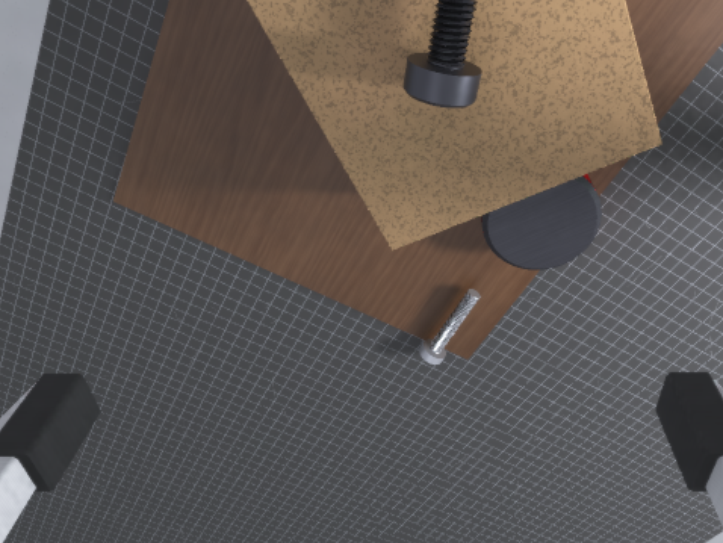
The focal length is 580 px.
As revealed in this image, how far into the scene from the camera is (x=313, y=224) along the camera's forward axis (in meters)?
0.465

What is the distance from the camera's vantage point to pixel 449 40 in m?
0.273

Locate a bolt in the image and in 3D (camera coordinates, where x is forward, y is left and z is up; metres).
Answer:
(448, 46), at (0.273, -0.041, 0.107)

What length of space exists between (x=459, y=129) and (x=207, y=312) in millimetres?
305

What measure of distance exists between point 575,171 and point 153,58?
0.289 m

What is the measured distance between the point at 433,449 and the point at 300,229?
0.284 meters

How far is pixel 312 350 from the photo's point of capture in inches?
21.34

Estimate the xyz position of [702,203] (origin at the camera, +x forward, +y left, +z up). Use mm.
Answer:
(415, -258, 52)

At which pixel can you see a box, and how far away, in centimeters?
(522, 41), 29.3 centimeters

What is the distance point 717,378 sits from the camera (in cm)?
50.5

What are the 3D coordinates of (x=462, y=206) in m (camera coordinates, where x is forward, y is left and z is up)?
(0.349, -0.061, 0.040)

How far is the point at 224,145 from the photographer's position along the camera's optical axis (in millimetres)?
438

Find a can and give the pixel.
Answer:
(545, 226)

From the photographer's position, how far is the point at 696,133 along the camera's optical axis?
0.388 metres

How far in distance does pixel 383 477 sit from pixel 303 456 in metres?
0.090

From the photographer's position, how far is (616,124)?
0.309 m

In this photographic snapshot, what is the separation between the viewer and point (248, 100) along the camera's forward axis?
1.367ft
